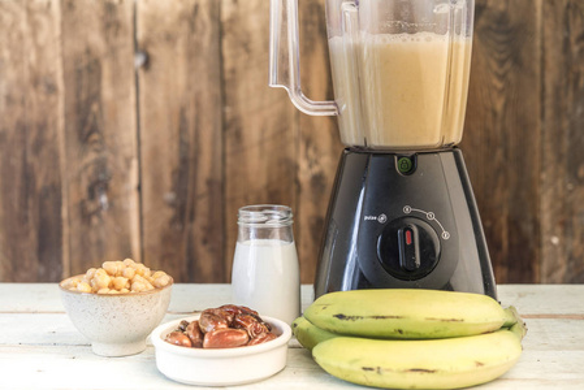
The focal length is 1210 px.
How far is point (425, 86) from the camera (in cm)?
116.9
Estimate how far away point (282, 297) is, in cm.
120.4
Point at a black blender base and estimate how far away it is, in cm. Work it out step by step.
Position in the image: (403, 225)
Edges: (327, 217), (484, 237)
Apparent size = √((484 - 327)² + (237 - 217)²) = 158 px
Real size ≈ 15.1 cm
Depth = focal length · real size / apparent size = 1210 · 15.1 / 158 = 115.6 cm
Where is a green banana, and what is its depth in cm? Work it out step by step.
Position in the image: (409, 312)
Edges: (305, 312), (513, 315)
Apparent size = √((513 - 305)² + (315 - 312)²) = 208 px
Real size ≈ 18.4 cm
Depth = focal length · real size / apparent size = 1210 · 18.4 / 208 = 107.0 cm
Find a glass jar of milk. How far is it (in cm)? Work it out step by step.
Position in the image: (267, 263)
Edges: (260, 206), (272, 316)
Apparent size = √((272 - 260)² + (316 - 206)²) = 111 px
Real size ≈ 11.1 cm
Depth = focal length · real size / apparent size = 1210 · 11.1 / 111 = 121.0 cm
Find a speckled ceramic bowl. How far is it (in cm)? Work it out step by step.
Position in the image: (116, 317)
Edges: (69, 317), (163, 316)
Apparent size = √((163 - 69)² + (317 - 316)²) = 94 px
Real size ≈ 8.6 cm
Depth = focal length · real size / apparent size = 1210 · 8.6 / 94 = 110.7 cm
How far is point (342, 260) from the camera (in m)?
1.16
